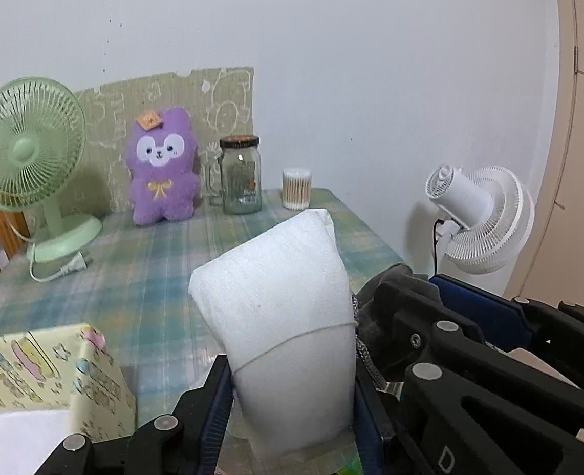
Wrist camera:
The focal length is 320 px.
need distance the white foam sheet at column 283, row 329 to the yellow patterned fabric box at column 26, row 385
Answer: 253 millimeters.
How far apart, point to point, are point column 177, row 180 and point column 280, row 73?
Answer: 309 millimeters.
how far away is point column 493, row 352 from point column 319, row 279
Answer: 61 millimeters.
For my depth test, please say which of the yellow patterned fabric box at column 26, row 385 and the white foam sheet at column 283, row 329 is the farther object.
Answer: The yellow patterned fabric box.
For point column 280, row 73 and point column 319, row 279, which is farther from the camera?
Answer: Point column 280, row 73.
What's the distance to point column 412, row 333 from the camera position?
Answer: 97 millimeters.
